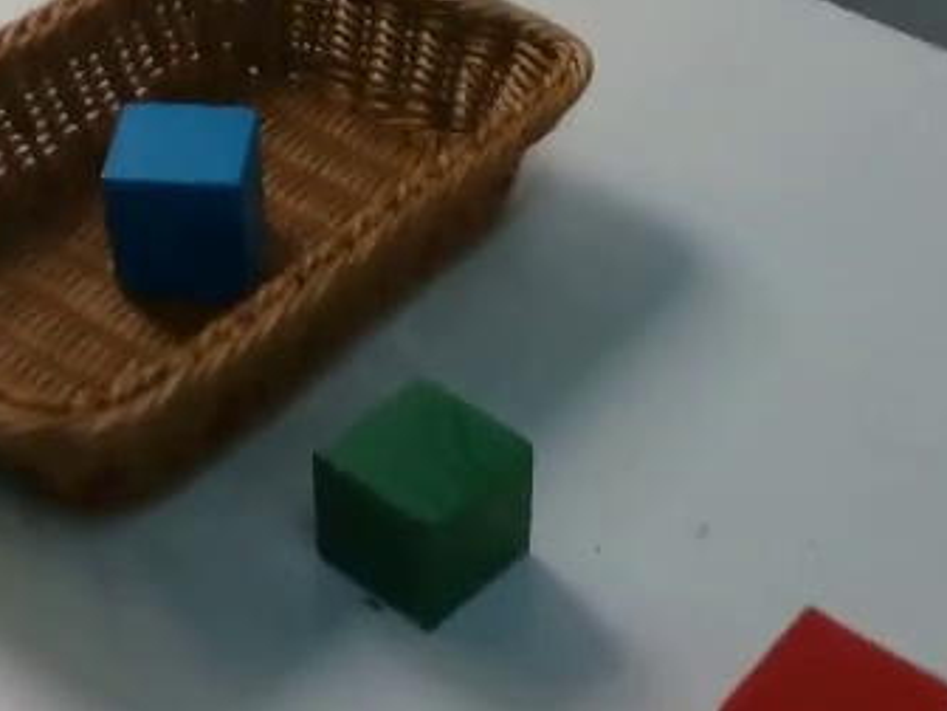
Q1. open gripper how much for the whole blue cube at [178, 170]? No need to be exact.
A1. 6 cm

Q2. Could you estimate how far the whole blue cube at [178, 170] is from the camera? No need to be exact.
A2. 61 cm

